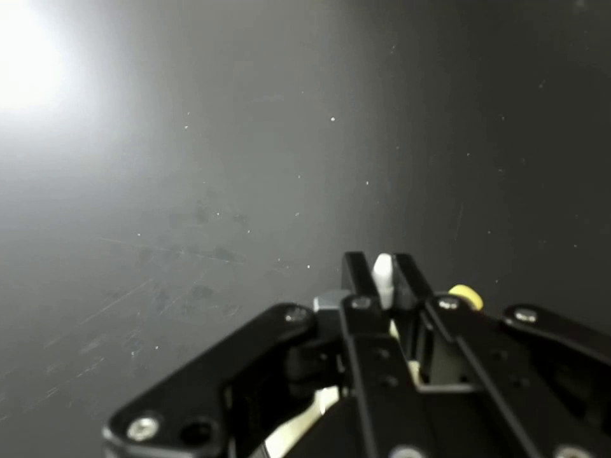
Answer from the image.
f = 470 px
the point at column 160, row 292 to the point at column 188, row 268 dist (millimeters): 26
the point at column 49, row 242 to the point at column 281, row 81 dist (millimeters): 227
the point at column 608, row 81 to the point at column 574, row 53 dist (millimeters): 30
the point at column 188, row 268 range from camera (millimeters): 338
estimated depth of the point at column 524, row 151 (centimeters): 31
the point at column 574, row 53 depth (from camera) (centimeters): 33
